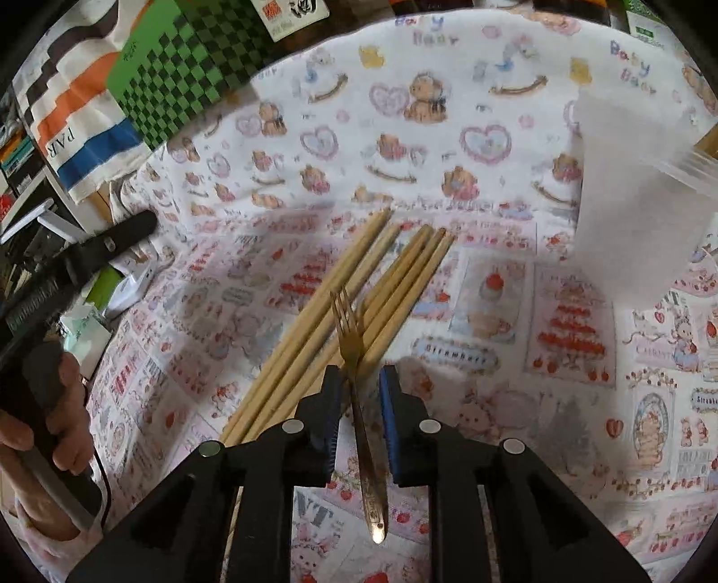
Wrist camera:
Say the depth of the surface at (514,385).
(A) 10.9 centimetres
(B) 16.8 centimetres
A
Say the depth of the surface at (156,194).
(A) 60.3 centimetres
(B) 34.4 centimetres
B
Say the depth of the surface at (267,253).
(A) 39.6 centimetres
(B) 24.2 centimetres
B
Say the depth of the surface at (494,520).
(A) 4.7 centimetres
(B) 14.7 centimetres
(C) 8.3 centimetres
A
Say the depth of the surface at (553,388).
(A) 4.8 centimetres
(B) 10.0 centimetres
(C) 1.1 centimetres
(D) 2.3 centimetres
B
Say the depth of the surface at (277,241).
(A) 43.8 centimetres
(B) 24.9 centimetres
B
